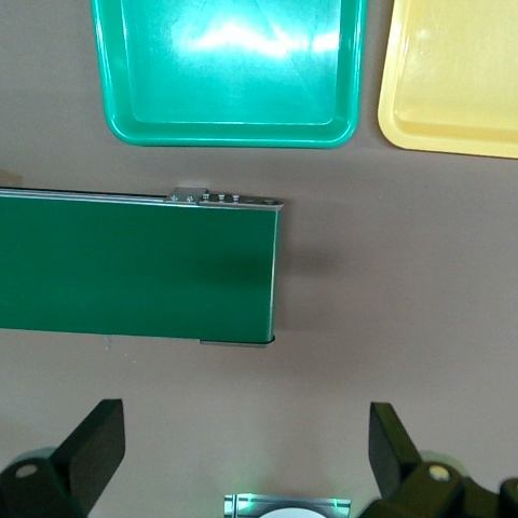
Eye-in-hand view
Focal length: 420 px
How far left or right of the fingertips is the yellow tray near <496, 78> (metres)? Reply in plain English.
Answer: Measured left/right from the fingertips, the yellow tray near <496, 78> sits 0.234 metres to the right.
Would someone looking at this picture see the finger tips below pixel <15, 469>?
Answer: No.
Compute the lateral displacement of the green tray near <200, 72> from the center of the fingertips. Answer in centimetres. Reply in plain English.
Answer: Laterally, the green tray near <200, 72> lies away from the gripper tips by 6.5 centimetres to the left.
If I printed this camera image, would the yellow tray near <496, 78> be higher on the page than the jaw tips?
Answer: Yes.
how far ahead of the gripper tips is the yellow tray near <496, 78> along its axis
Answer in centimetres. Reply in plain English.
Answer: The remaining forward travel before the fingers are even with the yellow tray near <496, 78> is 27.8 centimetres.
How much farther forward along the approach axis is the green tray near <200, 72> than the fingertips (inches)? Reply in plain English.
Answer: In the gripper's forward direction, the gap from the tips to the green tray near <200, 72> measures 11.1 inches.
